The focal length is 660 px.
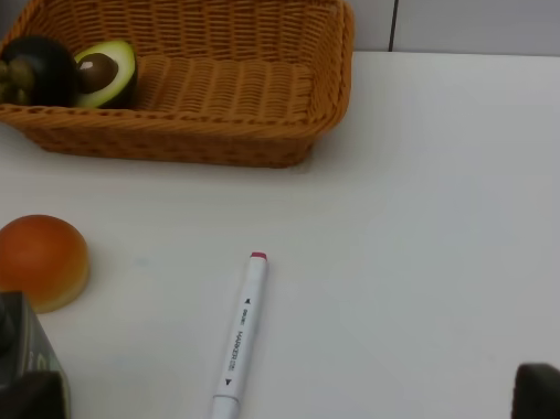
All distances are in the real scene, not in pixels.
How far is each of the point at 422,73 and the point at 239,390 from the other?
0.380 m

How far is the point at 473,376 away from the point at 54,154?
15.00 inches

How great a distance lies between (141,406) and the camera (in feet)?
1.339

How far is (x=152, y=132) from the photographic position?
19.75 inches

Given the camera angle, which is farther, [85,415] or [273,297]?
[273,297]

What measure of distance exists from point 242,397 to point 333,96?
0.813 ft

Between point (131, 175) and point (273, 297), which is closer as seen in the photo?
point (273, 297)

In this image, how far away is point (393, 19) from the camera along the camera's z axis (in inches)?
25.63

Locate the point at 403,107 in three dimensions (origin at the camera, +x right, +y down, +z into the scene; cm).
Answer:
(11.2, -9.3, 61.3)

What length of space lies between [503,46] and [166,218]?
14.79 inches

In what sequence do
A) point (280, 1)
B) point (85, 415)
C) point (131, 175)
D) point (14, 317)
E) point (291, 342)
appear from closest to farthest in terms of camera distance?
1. point (14, 317)
2. point (85, 415)
3. point (291, 342)
4. point (131, 175)
5. point (280, 1)

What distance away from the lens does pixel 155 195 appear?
21.15 inches

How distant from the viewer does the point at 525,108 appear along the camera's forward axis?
608mm

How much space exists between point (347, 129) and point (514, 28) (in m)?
0.198

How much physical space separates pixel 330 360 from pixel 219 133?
18.6cm

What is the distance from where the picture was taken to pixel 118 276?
47.9 centimetres

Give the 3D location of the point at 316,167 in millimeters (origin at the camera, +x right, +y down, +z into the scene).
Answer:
(31, -36, 559)

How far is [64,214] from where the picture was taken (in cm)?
52.4

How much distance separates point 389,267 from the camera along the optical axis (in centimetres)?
48.3

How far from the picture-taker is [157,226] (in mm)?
513

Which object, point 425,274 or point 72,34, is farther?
point 72,34

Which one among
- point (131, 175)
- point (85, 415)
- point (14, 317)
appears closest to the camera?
point (14, 317)

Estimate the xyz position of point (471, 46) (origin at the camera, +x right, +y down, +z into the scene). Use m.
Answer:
(0.186, -0.159, 0.665)
